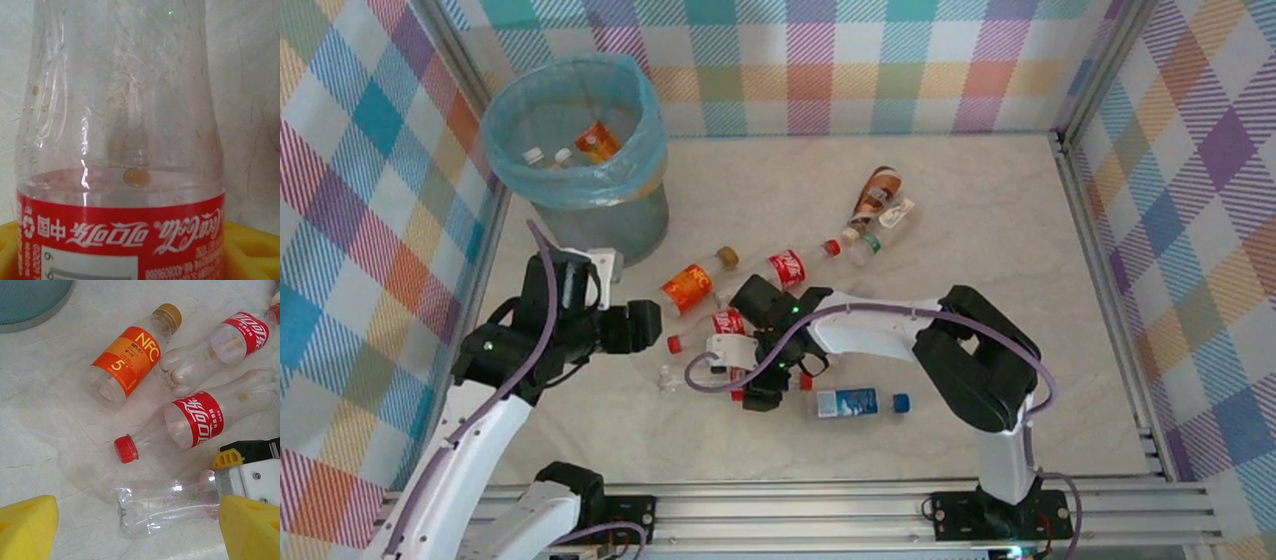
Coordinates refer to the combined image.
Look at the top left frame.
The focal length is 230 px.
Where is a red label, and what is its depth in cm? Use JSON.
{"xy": [119, 233], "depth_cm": 5.0}
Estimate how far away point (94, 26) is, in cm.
10.6
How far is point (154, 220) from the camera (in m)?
0.050
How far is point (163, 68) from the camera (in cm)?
10.3
